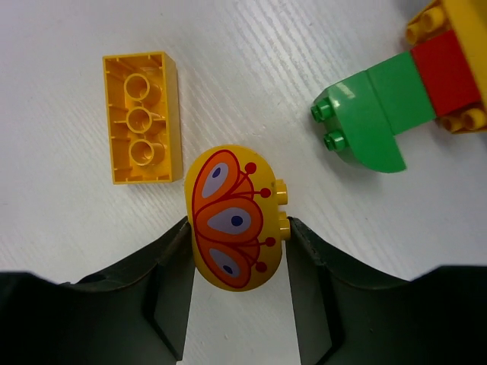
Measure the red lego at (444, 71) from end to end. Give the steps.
Physical size ~ 3.1 cm
Edges: (431, 39), (460, 108)
Apparent size = sqrt((460 - 431)**2 + (108 - 39)**2) = 75 px
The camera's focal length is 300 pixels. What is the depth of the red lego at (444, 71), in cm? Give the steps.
Distance = focal length * physical size / apparent size = 300 * 3.1 / 75 = 12.4 cm
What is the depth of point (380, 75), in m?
0.127
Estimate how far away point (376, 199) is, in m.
0.162
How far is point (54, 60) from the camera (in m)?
0.168
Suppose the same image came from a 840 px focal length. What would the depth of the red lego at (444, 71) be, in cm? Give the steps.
Distance = focal length * physical size / apparent size = 840 * 3.1 / 75 = 34.7 cm
